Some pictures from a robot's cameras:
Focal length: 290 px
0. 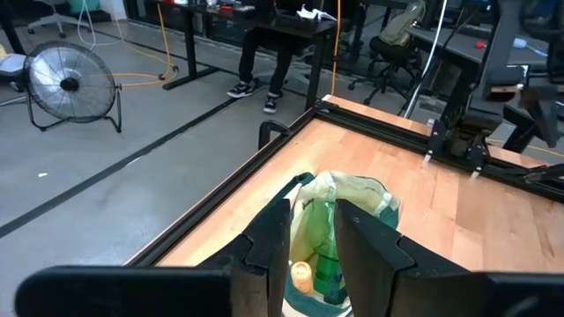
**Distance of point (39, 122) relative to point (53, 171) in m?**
0.71

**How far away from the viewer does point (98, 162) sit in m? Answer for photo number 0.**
1.88

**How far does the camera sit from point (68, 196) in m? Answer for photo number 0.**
1.61

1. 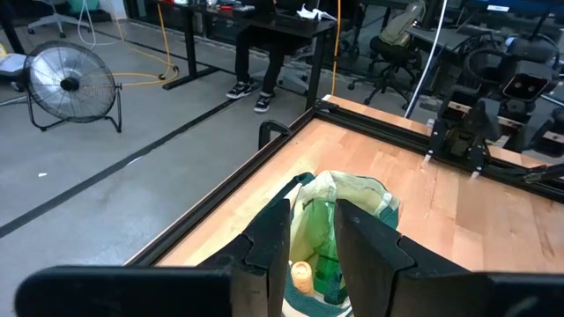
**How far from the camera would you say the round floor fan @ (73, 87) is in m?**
2.01

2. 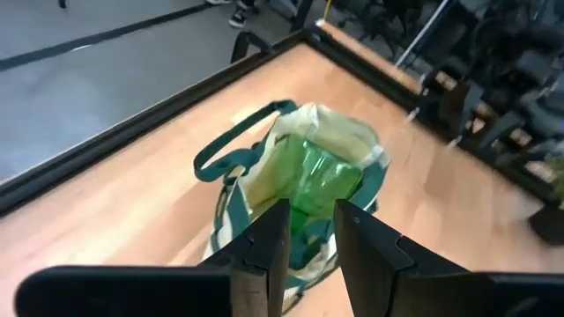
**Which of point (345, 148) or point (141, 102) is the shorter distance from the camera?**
point (345, 148)

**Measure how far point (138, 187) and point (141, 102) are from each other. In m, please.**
1.36

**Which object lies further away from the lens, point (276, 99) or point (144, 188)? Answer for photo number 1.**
point (276, 99)

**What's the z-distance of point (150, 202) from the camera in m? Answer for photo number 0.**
1.64

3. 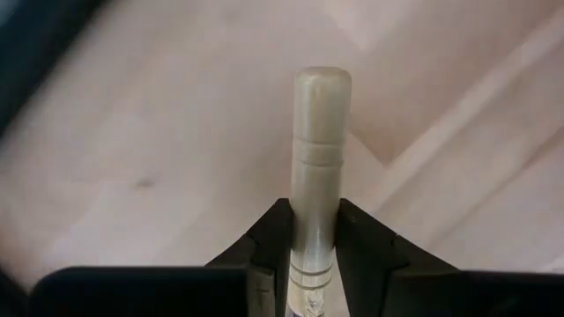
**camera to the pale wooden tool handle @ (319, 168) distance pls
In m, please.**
0.08

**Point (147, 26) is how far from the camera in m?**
0.13

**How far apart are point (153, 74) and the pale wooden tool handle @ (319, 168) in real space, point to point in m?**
0.10

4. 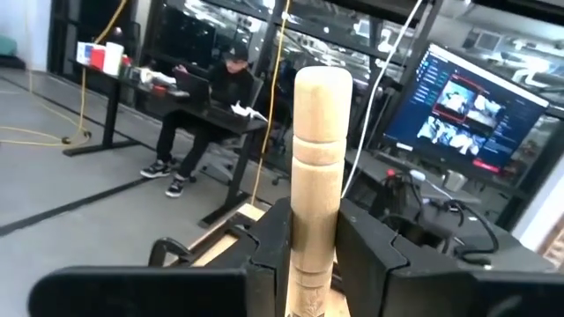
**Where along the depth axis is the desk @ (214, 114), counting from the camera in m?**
2.10

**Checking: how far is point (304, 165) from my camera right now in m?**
0.09

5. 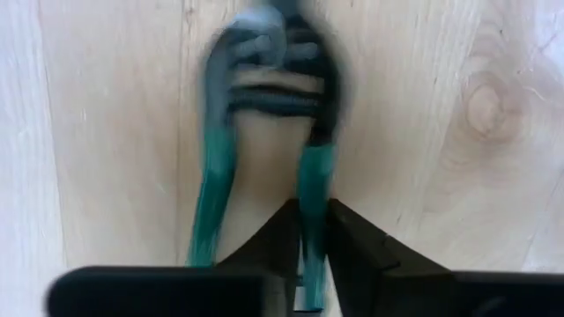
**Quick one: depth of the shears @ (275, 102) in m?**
0.09

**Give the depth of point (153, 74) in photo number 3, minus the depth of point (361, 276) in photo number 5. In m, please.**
0.07

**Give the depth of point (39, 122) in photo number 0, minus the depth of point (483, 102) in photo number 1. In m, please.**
1.74

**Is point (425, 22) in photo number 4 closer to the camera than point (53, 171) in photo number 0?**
no

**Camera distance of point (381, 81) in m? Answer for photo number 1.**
3.22

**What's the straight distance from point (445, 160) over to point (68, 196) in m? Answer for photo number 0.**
1.88

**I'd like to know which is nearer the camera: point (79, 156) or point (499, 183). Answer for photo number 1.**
point (499, 183)

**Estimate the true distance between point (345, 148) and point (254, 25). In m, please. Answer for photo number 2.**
2.46

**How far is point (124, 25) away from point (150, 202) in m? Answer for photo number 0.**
4.21

